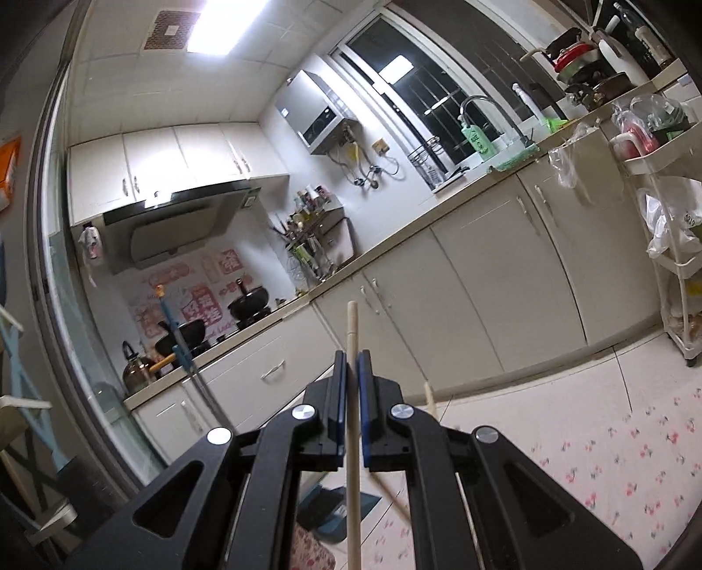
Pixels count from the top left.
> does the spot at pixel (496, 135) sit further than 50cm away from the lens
Yes.
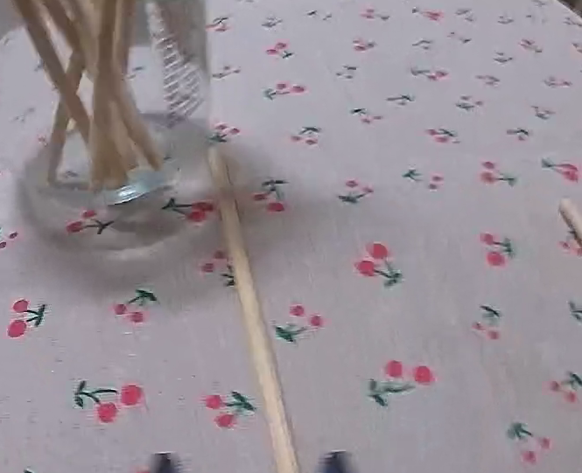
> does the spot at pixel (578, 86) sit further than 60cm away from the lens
No.
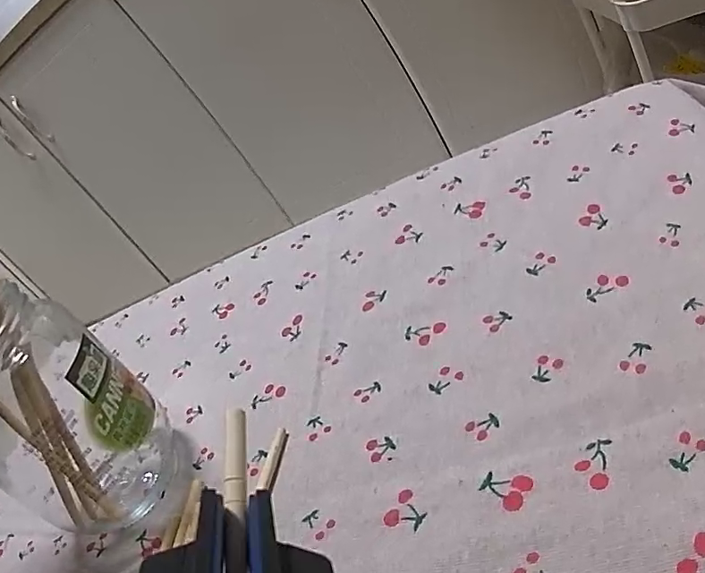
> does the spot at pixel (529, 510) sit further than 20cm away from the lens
No.
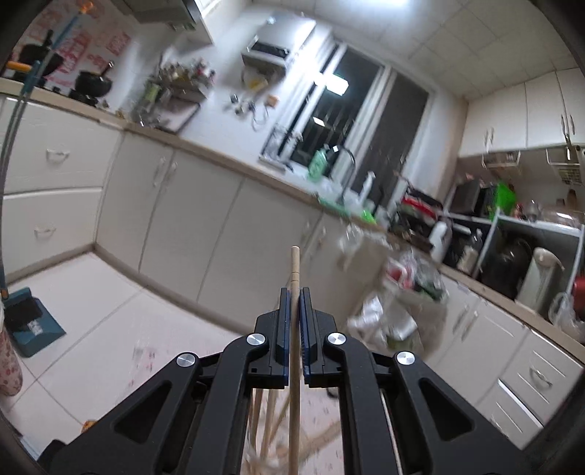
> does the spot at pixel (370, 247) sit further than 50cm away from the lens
Yes.
